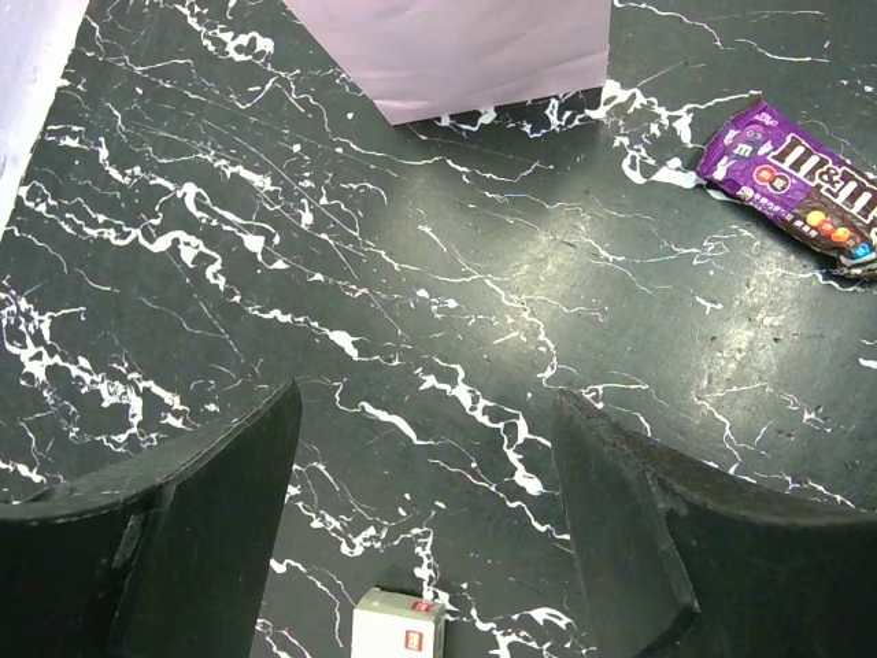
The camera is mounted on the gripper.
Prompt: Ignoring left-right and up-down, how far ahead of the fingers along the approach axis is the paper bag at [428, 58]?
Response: 8.7 inches

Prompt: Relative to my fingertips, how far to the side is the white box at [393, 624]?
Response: left: 0.8 inches

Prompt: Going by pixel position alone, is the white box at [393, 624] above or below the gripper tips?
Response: below

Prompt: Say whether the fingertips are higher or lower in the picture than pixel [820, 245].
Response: lower

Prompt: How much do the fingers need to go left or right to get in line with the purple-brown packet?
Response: right: 7.6 inches

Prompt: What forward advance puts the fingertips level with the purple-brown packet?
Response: 7.7 inches

